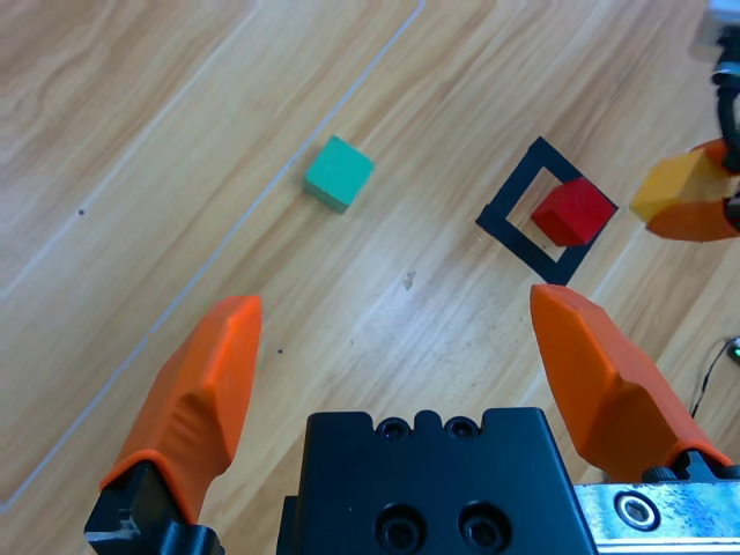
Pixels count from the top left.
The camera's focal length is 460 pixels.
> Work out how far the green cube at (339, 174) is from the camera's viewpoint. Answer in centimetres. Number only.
34.0
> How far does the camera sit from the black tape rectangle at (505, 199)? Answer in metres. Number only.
0.406
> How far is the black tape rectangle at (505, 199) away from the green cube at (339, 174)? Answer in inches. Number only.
6.2
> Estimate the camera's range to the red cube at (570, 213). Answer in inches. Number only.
14.6
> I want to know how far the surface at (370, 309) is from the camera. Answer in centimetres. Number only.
38.3
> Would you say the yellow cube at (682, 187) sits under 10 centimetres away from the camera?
no
